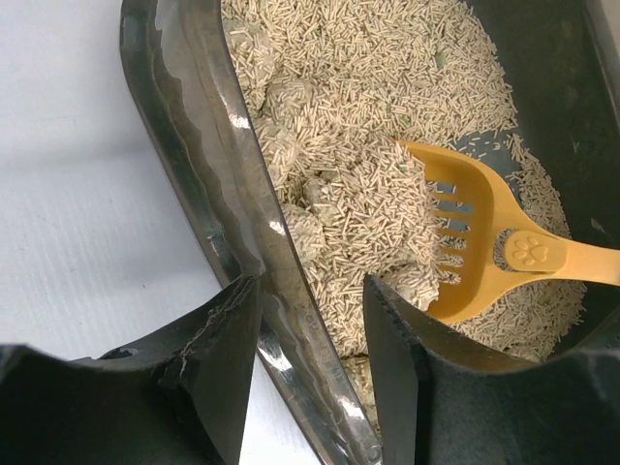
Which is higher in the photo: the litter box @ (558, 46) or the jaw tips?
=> The litter box @ (558, 46)
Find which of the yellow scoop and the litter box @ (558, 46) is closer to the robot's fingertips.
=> The yellow scoop
